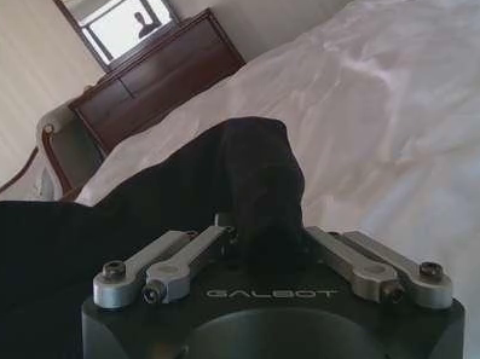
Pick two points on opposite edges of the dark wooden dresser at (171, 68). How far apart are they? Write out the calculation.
Real span ≈ 112.5 cm
Endpoints: (86, 125), (225, 34)
Span in the image = √((225 - 86)² + (125 - 34)²) = 166 px
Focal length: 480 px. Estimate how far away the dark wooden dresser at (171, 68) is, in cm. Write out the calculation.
Distance = focal length · real span / span in the image = 480 · 112.5 / 166 = 325.3 cm
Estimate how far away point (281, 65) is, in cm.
133.0
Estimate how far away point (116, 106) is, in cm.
320.2
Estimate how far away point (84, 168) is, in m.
3.303
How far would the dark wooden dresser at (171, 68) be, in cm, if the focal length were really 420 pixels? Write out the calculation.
Distance = focal length · real span / span in the image = 420 · 112.5 / 166 = 284.6 cm
